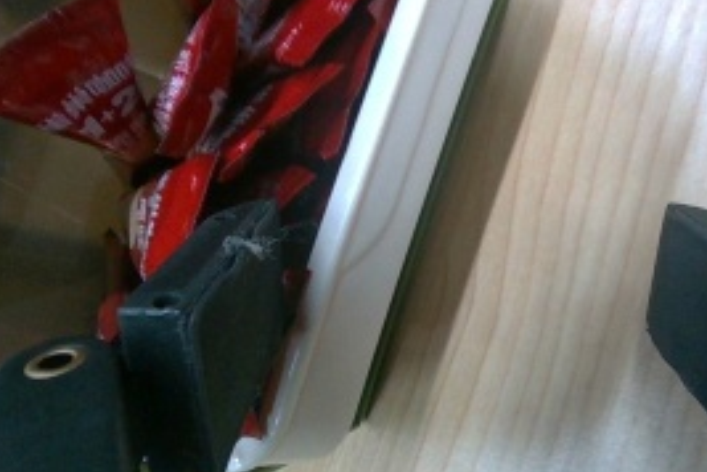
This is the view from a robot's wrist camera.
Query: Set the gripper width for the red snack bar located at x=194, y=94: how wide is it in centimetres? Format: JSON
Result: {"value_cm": 1.2}
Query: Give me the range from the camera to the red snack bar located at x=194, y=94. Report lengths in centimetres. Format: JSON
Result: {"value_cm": 11.4}
